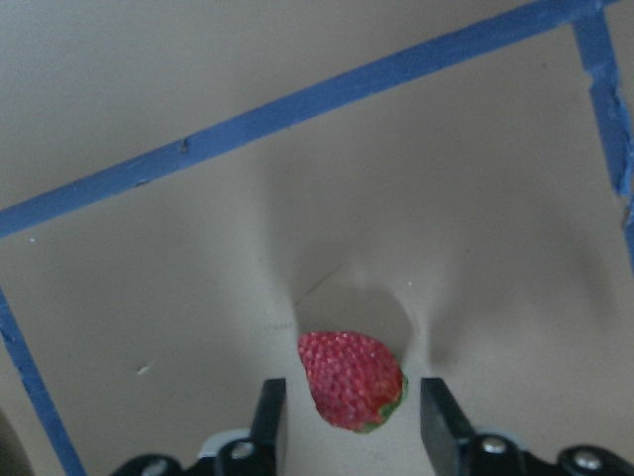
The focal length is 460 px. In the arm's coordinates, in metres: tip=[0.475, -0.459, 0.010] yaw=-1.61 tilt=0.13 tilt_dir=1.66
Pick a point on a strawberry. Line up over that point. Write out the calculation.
Strawberry: at (358, 382)
Spot straight below the gripper: (353, 405)
Offset right in the picture ≈ 0.002 m
Offset up in the picture ≈ 0.013 m
Picture right, in the arm's axes = (cos(yaw), sin(yaw)) = (cos(-1.61), sin(-1.61)) = (-0.039, -0.999)
Picture up, in the arm's axes = (-sin(yaw), cos(yaw)) = (0.999, -0.039)
Move = offset right × picture right + offset up × picture up = 0.002 × (-0.039, -0.999) + 0.013 × (0.999, -0.039) = (0.013, -0.003) m
Target = tip + move = (0.475, -0.459) + (0.013, -0.003) = (0.488, -0.462) m
Length of the move = √(0.013² + (-0.003)²) = 0.013 m
Lined up before the move (within 0.02 m)? 0.013 < 0.02, so yes
